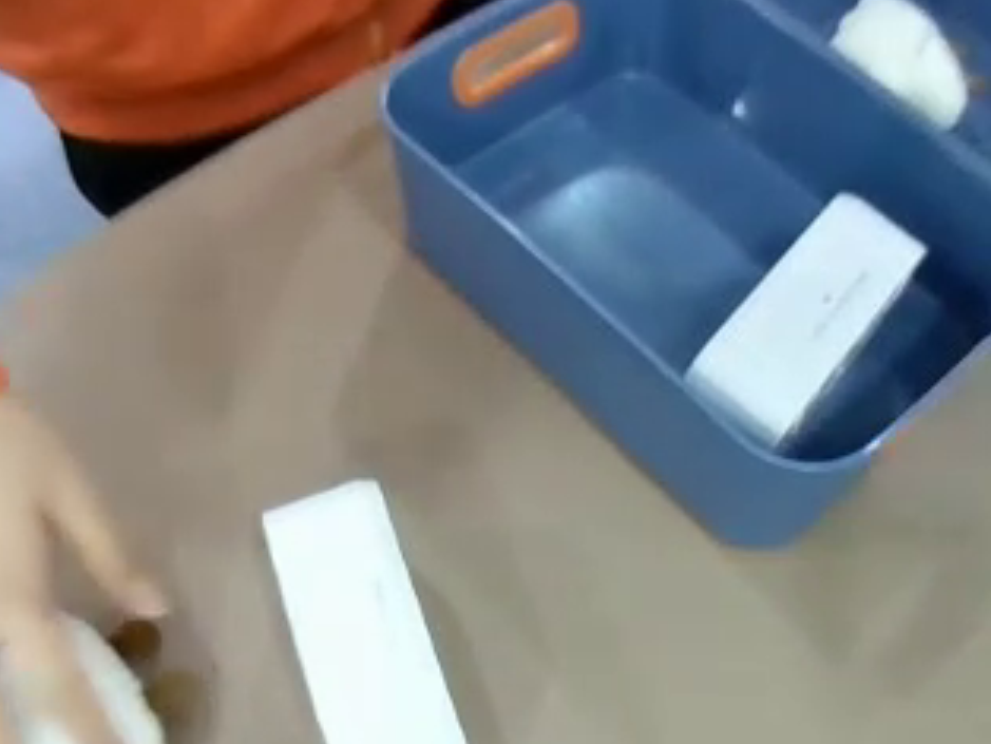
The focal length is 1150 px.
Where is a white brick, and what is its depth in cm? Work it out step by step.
Pixel: (372, 666)
Opposite edges: (304, 689), (430, 647)
Size in pixels = sqrt((430 - 304)**2 + (689 - 647)**2) = 133 px
True size ~ 4.8 cm
Distance = focal length * true size / size in pixels = 1150 * 4.8 / 133 = 41.5 cm
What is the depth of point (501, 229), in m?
0.465
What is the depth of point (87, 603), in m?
0.482
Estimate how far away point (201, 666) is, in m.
0.475
